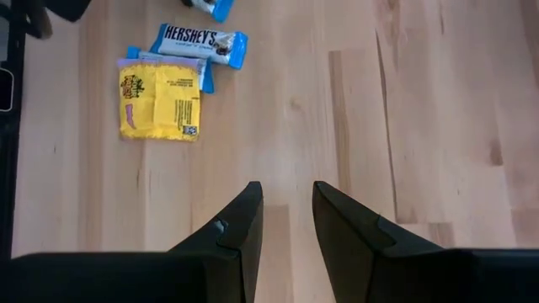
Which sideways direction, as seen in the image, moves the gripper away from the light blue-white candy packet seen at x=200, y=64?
right
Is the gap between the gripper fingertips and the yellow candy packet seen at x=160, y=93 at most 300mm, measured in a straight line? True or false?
true
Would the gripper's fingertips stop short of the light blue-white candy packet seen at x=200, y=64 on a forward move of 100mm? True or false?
true
